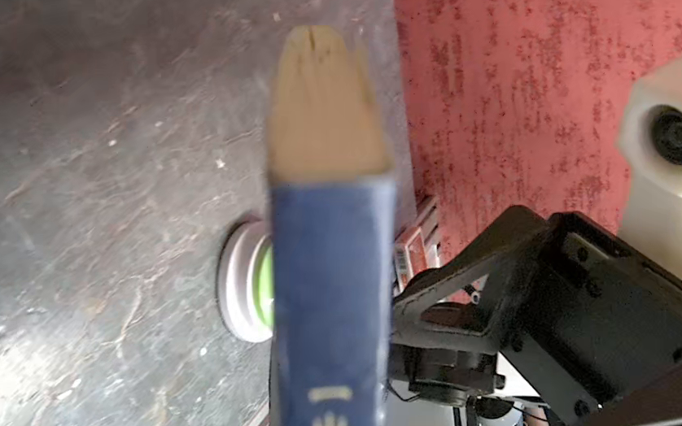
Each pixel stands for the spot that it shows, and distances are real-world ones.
The distance from the spot at (607, 50) to the spot at (108, 249) is 616 mm.
Measured from the camera, the farther of the spot at (464, 149) and the spot at (153, 28) is the spot at (464, 149).
By my estimate, the spot at (607, 50) is 679 mm from the camera.
The spot at (431, 121) is at a depth of 800 mm.
The spot at (229, 226) has a depth from the camera of 405 mm.
The image puts the spot at (108, 249) at a depth of 308 mm.
